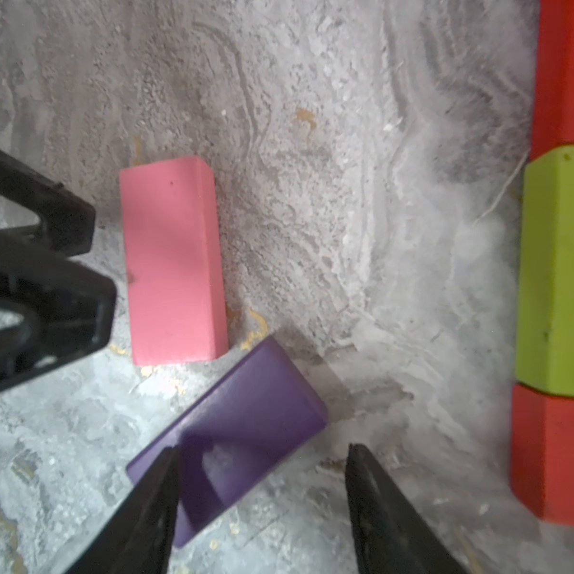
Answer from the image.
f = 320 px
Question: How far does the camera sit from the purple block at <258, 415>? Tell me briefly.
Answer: I'd estimate 0.092 meters.

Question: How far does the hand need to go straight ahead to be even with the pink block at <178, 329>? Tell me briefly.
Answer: 0.019 meters more.

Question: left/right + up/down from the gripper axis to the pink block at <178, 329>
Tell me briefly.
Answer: Move the gripper 0.028 meters left and 0.032 meters up.

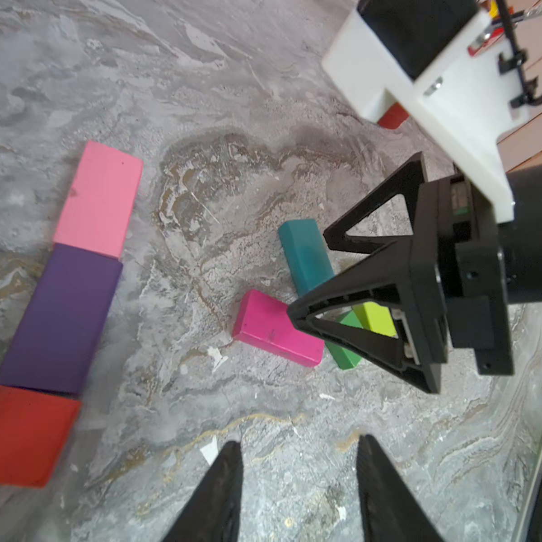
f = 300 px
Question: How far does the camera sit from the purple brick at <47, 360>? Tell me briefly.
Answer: I'd estimate 0.127 meters.

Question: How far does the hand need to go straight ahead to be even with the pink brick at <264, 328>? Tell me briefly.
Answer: 0.089 meters more.

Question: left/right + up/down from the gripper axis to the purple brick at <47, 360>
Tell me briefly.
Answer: Move the gripper 0.106 meters left and 0.002 meters up.

